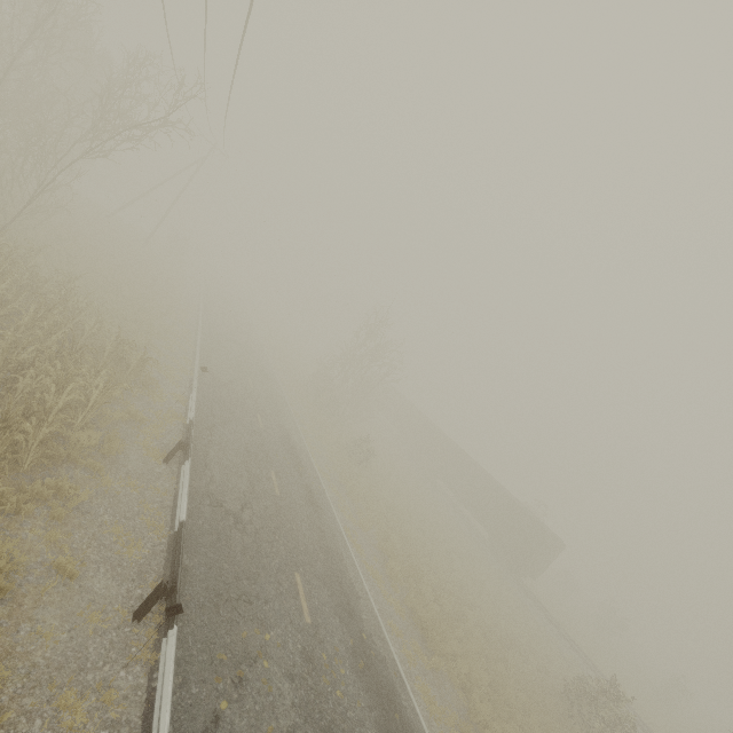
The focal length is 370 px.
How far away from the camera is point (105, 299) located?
58.1ft

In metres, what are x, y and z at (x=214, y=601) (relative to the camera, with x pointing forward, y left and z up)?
(8.02, 3.32, -5.15)

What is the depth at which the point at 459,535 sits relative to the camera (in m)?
31.0

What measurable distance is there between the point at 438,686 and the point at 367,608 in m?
3.21

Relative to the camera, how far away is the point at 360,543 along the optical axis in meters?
16.2

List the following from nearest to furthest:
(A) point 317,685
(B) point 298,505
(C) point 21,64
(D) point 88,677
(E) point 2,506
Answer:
(D) point 88,677, (E) point 2,506, (A) point 317,685, (B) point 298,505, (C) point 21,64

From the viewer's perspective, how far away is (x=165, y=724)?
495 centimetres

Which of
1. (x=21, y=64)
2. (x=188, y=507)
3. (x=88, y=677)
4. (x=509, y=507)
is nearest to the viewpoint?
(x=88, y=677)

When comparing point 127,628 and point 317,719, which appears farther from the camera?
point 317,719

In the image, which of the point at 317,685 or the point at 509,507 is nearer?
the point at 317,685

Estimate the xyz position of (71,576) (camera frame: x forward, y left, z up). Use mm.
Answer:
(6531, 5256, -3745)

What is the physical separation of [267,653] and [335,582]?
4241mm

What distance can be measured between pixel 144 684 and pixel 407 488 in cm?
2623

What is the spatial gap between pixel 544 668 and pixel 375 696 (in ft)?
48.5

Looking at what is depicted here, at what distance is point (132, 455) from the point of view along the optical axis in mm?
10344

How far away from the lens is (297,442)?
20.5m

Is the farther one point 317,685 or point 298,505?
point 298,505

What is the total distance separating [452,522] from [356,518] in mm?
17777

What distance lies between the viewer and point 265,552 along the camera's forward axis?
10.5 m

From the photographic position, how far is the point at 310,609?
991 cm

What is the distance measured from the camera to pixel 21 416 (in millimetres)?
7355
